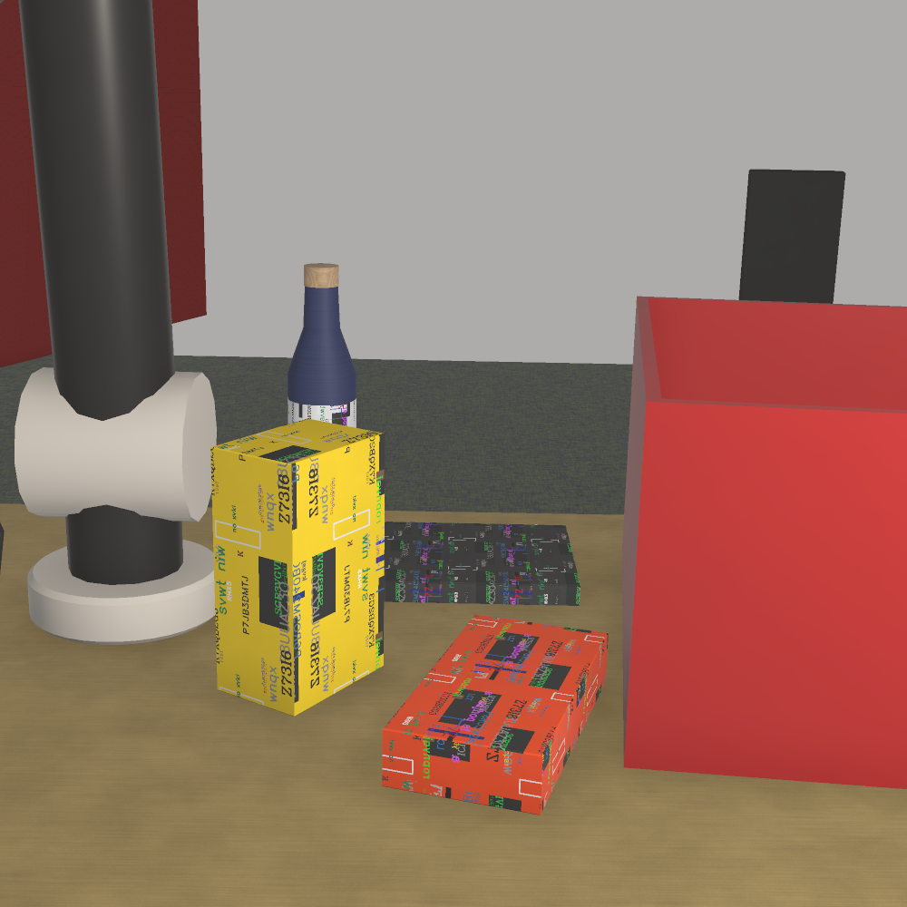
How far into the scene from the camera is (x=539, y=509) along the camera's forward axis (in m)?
3.660

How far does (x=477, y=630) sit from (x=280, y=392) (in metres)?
4.148

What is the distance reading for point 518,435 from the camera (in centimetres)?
442.1

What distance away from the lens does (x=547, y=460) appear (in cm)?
414.0

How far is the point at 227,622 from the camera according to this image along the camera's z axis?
85.1cm

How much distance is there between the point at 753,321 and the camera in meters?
1.074

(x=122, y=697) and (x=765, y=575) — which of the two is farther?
(x=122, y=697)

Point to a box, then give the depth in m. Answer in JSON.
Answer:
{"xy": [497, 714], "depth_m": 0.765}

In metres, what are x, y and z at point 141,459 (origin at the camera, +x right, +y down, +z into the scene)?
(-0.213, 0.004, 0.913)

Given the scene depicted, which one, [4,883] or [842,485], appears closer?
[4,883]

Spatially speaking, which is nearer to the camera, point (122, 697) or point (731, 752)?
point (731, 752)

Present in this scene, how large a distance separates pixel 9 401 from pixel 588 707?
13.944 ft

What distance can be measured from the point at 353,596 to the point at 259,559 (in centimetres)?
7.5

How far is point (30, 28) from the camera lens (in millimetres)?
835

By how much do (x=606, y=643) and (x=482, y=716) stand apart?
0.145m

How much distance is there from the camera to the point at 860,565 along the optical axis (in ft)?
2.408

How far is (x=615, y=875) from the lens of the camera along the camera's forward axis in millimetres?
675

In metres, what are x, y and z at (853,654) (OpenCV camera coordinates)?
(0.224, 0.112, 0.748)
